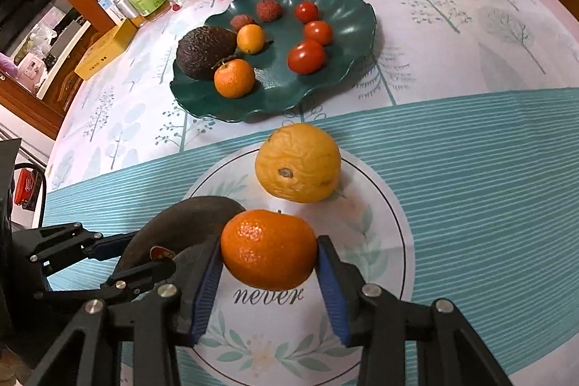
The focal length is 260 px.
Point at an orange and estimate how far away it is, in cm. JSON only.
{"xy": [268, 250], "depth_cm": 10.4}
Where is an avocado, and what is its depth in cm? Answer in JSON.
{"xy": [205, 47], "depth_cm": 23.5}
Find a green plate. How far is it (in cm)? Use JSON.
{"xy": [279, 90], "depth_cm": 22.8}
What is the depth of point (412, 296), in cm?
13.0
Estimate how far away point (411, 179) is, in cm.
16.0
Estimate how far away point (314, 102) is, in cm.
21.6
